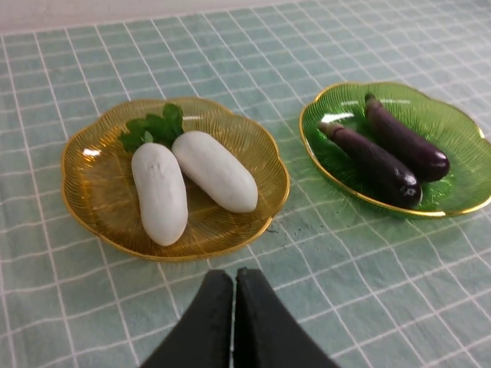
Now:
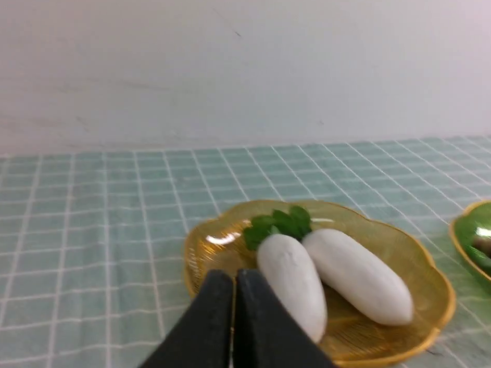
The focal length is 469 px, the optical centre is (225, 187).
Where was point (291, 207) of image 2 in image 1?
[165, 106]
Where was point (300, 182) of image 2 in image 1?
[178, 66]
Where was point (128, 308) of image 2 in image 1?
[14, 223]
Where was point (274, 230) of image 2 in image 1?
[146, 136]
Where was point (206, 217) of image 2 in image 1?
[85, 118]
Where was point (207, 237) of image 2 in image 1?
[85, 146]
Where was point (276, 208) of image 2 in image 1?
[150, 112]
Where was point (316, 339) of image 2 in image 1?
[177, 238]
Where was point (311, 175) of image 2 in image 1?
[189, 56]
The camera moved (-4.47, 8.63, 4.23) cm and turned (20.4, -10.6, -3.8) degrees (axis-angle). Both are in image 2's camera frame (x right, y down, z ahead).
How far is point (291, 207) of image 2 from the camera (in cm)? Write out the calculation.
Match in image 1: (165, 106)
Lens distortion: small
With the camera's turn undone = (165, 106) rotated by (-20.4, 10.6, 3.8) degrees = (253, 274)
Parallax in y = 274 − 207 = 67 px
Pixels from centre = 274 − 187 = 87 px
Depth = (focal length × move down − pixels from centre × move ahead) ÷ parallax = (469 × 8.63 − 87 × 4.23) ÷ 67 = (4047.47 − 368.01) ÷ 67 = 3679.46 ÷ 67 = 54.9 cm
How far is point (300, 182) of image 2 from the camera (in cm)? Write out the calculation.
Match in image 1: (178, 66)
Lens distortion: small
With the camera's turn undone = (178, 66) rotated by (-20.4, 10.6, 3.8) degrees = (268, 236)
Parallax in y = 236 − 182 = 54 px
Pixels from centre = 236 − 187 = 49 px
Depth = (focal length × move down − pixels from centre × move ahead) ÷ parallax = (469 × 8.63 − 49 × 4.23) ÷ 54 = (4047.47 − 207.27) ÷ 54 = 3840.2 ÷ 54 = 71.1 cm
